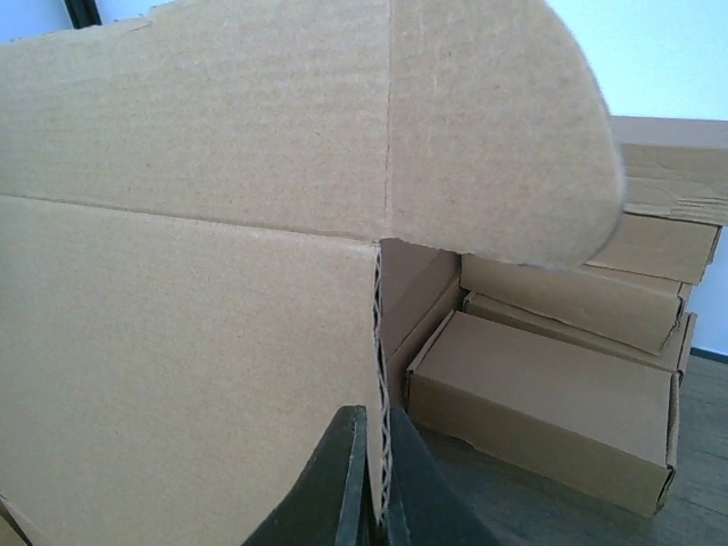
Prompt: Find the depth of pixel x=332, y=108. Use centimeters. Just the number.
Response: 9.6

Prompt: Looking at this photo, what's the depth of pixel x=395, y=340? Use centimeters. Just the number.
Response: 34.7

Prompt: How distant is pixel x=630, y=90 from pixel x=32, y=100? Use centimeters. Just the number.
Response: 42.9

